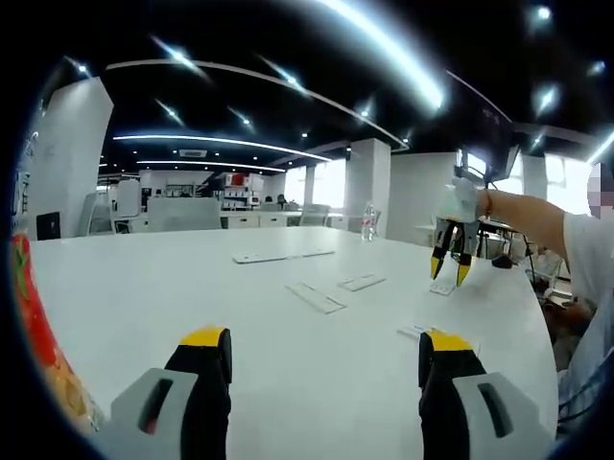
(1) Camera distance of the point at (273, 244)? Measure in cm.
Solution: The camera is 66.1 centimeters from the point at (273, 244).
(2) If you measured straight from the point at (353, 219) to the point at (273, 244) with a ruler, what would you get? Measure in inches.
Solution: Around 133.9 inches.
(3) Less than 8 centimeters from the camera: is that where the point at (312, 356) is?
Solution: No.
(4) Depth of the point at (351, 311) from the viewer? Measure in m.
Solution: 0.264 meters.
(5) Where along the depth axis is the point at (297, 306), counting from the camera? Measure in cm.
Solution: Somewhere near 27.1 centimeters.
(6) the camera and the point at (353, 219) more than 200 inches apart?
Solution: No.
